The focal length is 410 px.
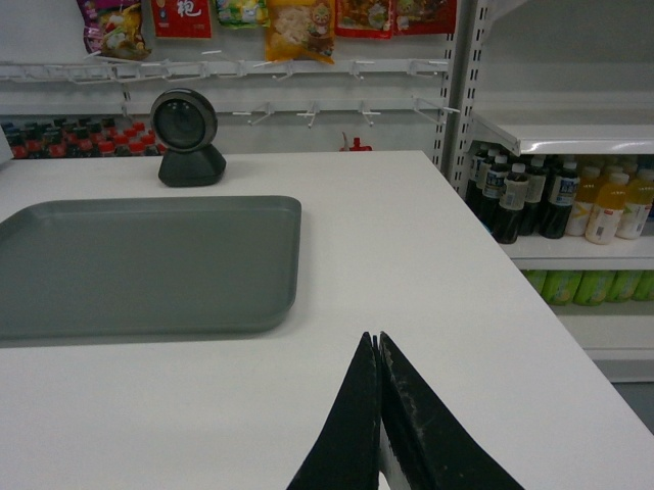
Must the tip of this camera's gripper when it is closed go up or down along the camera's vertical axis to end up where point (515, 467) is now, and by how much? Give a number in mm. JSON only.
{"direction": "down", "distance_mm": 101}

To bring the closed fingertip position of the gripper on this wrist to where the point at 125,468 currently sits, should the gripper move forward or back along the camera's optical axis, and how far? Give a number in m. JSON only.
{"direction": "forward", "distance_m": 0.134}

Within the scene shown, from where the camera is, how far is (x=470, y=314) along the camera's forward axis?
14.07 inches

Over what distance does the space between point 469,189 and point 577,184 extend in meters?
0.295

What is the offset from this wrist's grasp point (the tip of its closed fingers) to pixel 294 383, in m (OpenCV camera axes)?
(-0.036, 0.069, 0.187)

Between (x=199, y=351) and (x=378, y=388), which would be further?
(x=199, y=351)

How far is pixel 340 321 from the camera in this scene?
348 millimetres

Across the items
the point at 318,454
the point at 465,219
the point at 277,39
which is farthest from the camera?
the point at 277,39

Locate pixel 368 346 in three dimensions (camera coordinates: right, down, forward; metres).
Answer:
(0.008, 0.021, 0.093)

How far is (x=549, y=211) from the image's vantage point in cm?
109.3

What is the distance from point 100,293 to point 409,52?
3.323 feet

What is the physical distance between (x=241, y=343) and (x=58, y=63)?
114.7 cm

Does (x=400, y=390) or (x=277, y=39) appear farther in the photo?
(x=277, y=39)

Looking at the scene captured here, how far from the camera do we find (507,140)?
3.054 feet

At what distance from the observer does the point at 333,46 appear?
1.068m

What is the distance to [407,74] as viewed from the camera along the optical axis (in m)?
1.126

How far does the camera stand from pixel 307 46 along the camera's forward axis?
1.036 m

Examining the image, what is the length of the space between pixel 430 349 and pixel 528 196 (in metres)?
0.911

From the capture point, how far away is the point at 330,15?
3.297ft

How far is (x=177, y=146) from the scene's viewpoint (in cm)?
60.2

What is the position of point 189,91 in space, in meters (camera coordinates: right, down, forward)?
(-0.205, -0.232, 0.581)

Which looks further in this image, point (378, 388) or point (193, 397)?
point (193, 397)

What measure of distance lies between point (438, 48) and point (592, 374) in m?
1.035

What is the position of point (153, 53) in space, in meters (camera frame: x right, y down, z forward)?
(-0.468, -0.522, 1.060)

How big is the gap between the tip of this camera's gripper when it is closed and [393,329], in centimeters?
24.5

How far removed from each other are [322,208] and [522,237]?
30.79 inches

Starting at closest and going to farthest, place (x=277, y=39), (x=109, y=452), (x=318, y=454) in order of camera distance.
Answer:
(x=318, y=454), (x=109, y=452), (x=277, y=39)
